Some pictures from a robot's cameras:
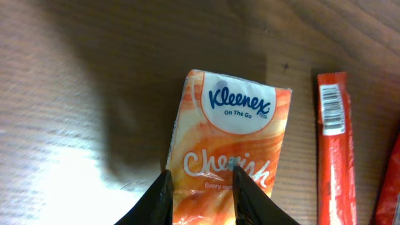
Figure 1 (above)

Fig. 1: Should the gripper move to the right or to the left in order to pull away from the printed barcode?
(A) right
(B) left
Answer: B
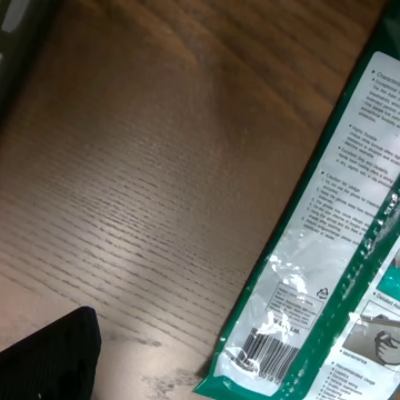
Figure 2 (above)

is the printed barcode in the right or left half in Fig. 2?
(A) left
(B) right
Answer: B
